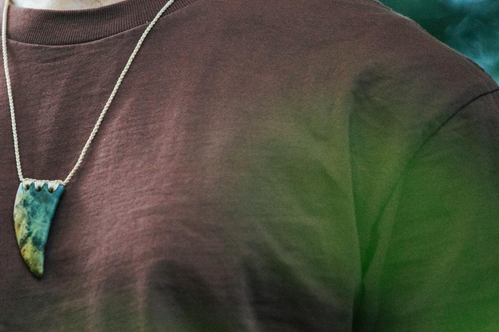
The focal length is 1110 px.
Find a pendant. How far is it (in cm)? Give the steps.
Location: (34, 219)
Endpoints: (29, 271), (39, 181)
Size in pixels = sqrt((39 - 29)^2 + (271 - 181)^2) = 91 px
Real size ≈ 5.3 cm
Depth = focal length * real size / size in pixels = 1110 * 5.3 / 91 = 64.6 cm
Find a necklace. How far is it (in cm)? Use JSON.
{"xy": [30, 188], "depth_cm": 66.4}
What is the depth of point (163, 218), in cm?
62.1
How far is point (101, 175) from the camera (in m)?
0.655
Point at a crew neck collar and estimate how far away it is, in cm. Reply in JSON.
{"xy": [122, 8], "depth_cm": 70.8}
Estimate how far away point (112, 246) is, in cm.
62.9
